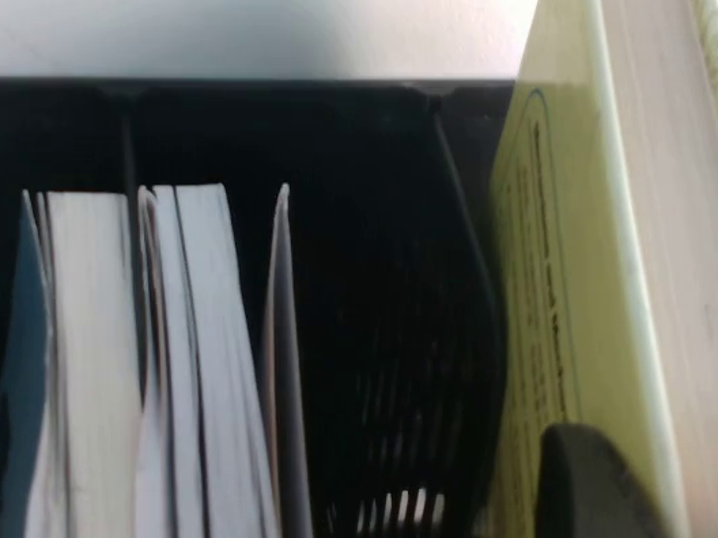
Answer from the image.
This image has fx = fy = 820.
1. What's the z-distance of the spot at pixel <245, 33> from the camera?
That's 0.190m.
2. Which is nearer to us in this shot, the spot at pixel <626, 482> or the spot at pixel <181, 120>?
The spot at pixel <626, 482> sits closer.
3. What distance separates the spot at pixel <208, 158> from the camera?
It's 0.195m away.
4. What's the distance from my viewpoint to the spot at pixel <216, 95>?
The camera is 0.184m from the spot at pixel <216, 95>.
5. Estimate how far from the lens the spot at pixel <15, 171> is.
0.192m, roughly.
